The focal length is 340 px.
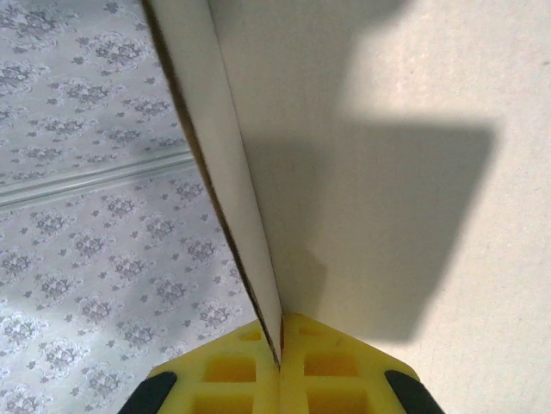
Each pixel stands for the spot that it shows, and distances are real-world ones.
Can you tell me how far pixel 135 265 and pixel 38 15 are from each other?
1.295ft

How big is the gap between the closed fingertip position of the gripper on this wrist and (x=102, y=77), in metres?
0.45

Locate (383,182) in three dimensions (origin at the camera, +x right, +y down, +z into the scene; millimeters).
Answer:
(24, -6, 75)

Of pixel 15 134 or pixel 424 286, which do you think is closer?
pixel 424 286

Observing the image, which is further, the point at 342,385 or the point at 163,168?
the point at 163,168

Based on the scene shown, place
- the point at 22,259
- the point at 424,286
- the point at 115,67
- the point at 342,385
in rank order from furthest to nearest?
the point at 22,259, the point at 115,67, the point at 424,286, the point at 342,385

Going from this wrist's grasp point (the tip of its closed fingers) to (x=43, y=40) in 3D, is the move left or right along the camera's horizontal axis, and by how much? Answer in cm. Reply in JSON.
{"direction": "left", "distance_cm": 25.0}

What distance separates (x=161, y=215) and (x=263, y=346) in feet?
1.93

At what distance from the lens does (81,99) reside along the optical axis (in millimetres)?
452

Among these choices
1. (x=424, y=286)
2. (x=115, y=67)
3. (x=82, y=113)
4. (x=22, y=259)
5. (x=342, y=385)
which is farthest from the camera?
(x=22, y=259)

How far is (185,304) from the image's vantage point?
22.71 inches

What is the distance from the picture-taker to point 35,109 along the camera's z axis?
0.45 meters

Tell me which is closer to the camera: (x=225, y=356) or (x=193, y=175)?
(x=225, y=356)

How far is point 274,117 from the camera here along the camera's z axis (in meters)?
0.06

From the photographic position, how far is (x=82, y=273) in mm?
589

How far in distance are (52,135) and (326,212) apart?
0.56 m

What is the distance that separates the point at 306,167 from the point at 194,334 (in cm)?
55.9

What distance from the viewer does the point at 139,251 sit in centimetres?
60.1

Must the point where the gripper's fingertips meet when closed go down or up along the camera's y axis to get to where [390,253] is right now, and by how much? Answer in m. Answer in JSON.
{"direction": "up", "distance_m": 0.024}

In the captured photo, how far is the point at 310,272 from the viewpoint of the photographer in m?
0.09

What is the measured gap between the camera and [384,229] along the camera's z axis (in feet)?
0.27

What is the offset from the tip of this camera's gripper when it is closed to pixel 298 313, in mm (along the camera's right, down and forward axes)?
(5, -6, 1)

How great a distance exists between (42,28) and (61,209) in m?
0.37

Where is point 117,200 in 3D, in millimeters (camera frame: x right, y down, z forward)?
(-298, -13, 627)

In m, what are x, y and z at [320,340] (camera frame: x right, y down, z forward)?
(0.010, 0.030, 0.076)

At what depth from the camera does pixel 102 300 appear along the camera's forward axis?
577mm
